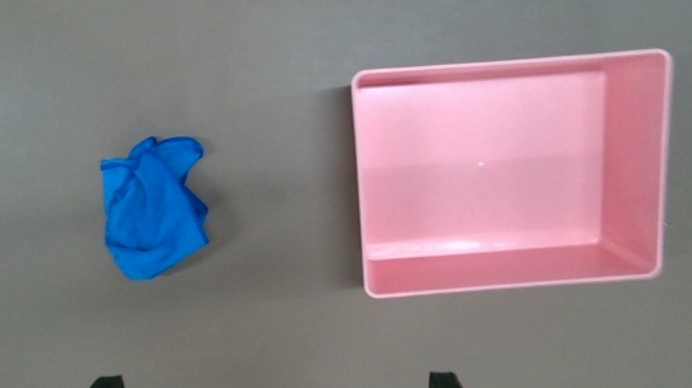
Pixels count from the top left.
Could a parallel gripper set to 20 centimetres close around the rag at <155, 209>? yep
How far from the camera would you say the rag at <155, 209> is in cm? 60.0 centimetres
